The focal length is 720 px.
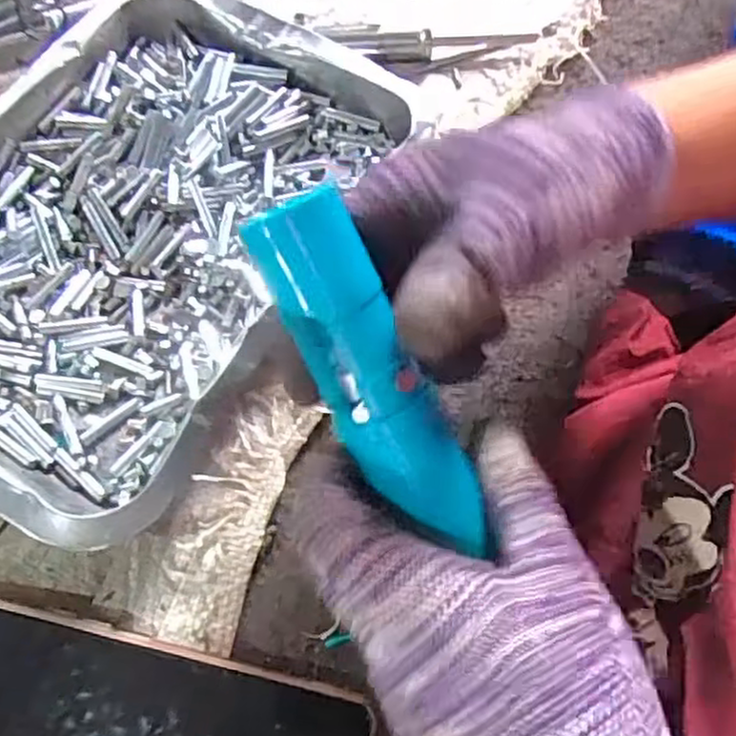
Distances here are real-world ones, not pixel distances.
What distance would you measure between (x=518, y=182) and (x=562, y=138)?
30mm

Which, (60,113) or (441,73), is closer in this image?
(60,113)

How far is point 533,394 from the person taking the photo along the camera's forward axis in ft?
1.005

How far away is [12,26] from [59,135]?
0.086m

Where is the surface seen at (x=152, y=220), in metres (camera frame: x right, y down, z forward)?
(-0.099, -0.067, 0.331)

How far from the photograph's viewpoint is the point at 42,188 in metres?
0.329

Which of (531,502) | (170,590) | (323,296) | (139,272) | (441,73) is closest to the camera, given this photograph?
(323,296)

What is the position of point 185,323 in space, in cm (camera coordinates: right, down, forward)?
(-7.9, -1.9, 31.4)

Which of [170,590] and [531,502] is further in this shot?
[170,590]

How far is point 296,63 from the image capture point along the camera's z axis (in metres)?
0.357

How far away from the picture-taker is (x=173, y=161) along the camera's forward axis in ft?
1.109

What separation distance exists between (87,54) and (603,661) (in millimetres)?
344

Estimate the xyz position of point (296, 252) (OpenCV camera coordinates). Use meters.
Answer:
(-0.018, -0.029, 0.181)

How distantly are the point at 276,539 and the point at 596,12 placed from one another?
32.8cm

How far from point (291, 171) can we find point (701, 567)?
9.58 inches

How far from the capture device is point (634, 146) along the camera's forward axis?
232 mm

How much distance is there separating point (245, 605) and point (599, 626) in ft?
0.439

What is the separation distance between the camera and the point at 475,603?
7.34 inches

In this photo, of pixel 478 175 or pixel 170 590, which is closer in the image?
pixel 478 175

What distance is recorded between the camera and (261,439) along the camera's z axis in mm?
290

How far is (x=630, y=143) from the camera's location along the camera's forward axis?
0.232 meters

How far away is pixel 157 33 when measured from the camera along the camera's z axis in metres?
0.371

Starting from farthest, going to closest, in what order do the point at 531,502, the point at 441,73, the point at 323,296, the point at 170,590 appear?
1. the point at 441,73
2. the point at 170,590
3. the point at 531,502
4. the point at 323,296
